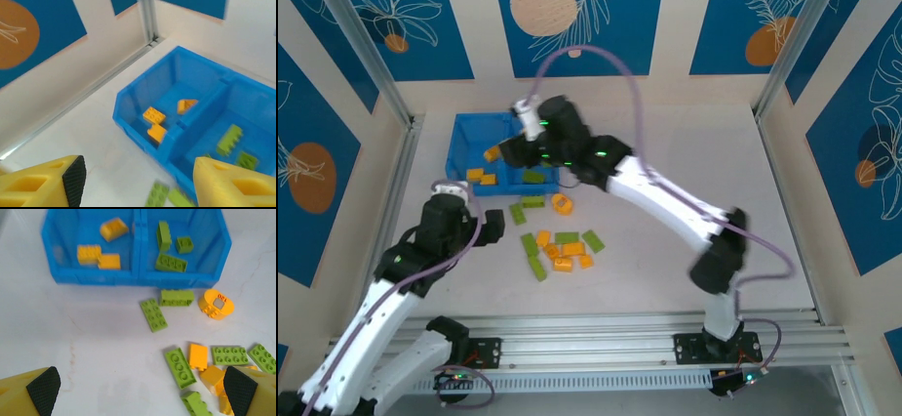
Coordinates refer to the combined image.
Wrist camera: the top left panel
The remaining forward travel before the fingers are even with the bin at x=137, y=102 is 35 cm.
